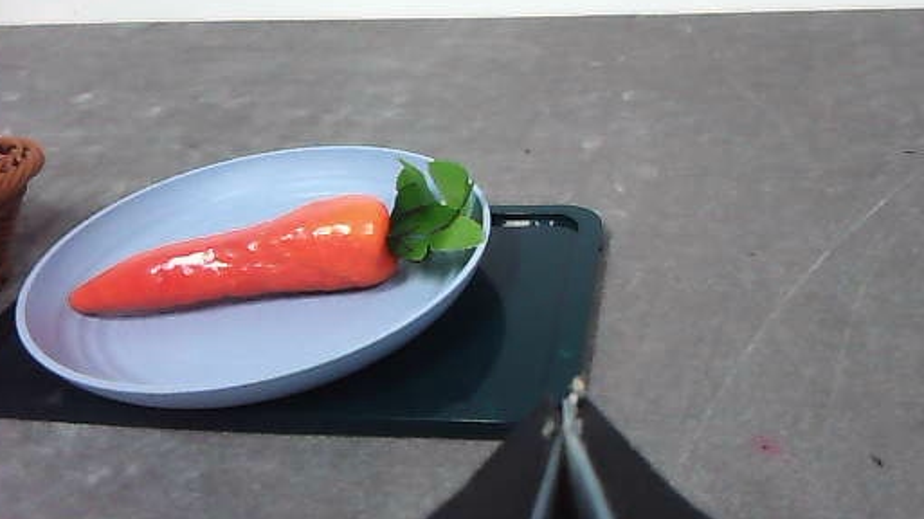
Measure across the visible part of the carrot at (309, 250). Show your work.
Actual span ≈ 16.2 cm
Opposite edges: (121, 314), (471, 196)
Apparent span = √((471 − 121)² + (314 − 196)²) = 369 px
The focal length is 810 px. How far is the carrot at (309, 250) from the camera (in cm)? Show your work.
Distance from the camera = focal length × actual span ÷ apparent span = 810 × 16.2 ÷ 369 = 35.6 cm
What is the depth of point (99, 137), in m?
0.561
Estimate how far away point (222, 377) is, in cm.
32.4
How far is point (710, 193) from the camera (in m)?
0.446
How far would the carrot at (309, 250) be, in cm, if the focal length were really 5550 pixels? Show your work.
Distance from the camera = focal length × actual span ÷ apparent span = 5550 × 16.2 ÷ 369 = 243.7 cm
